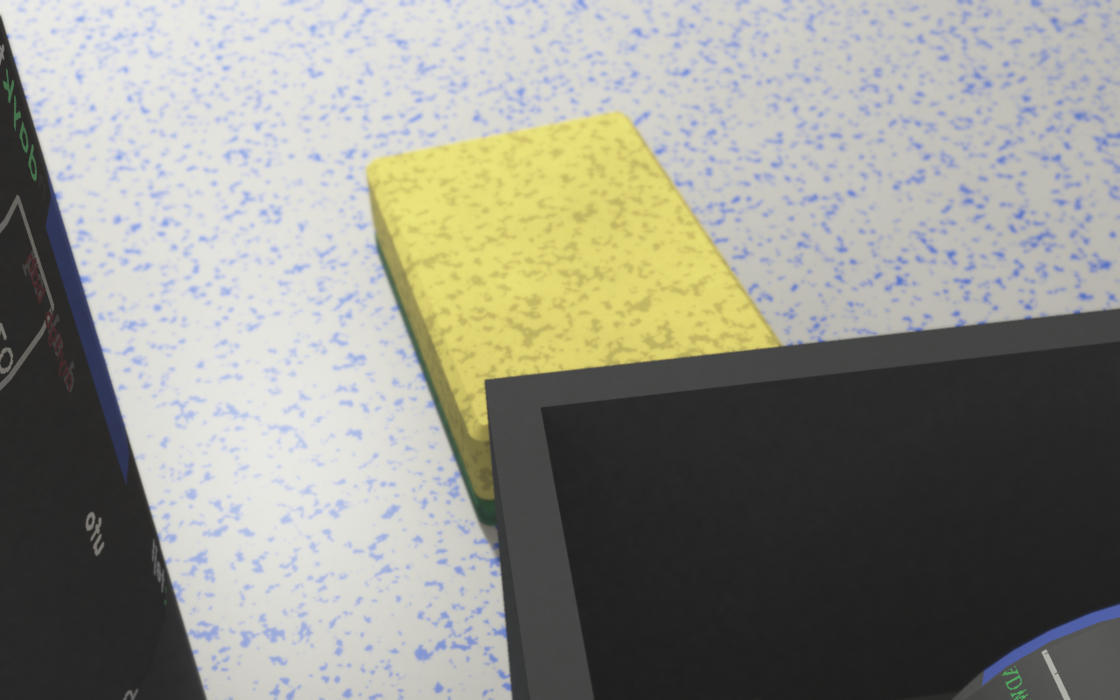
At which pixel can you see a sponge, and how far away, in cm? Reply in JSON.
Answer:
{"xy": [546, 267], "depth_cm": 29.5}

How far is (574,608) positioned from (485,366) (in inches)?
4.43

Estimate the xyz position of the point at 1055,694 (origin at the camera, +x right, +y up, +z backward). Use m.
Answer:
(0.054, -0.038, -0.164)

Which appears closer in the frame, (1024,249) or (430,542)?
(430,542)

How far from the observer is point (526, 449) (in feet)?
0.602

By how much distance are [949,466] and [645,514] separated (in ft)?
0.140

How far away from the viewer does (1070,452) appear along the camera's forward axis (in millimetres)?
208

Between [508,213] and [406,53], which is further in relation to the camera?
[406,53]

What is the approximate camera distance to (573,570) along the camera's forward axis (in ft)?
0.688

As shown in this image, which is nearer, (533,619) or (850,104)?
(533,619)

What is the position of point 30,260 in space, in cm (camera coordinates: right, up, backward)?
(-5.8, 1.0, -16.3)

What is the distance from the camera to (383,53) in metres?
0.412

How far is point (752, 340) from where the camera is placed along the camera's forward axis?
0.276m

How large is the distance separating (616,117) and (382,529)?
0.374ft

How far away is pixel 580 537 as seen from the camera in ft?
0.675

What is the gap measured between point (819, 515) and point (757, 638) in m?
0.026

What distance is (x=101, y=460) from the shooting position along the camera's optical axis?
0.185 meters

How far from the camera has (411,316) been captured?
0.999 ft
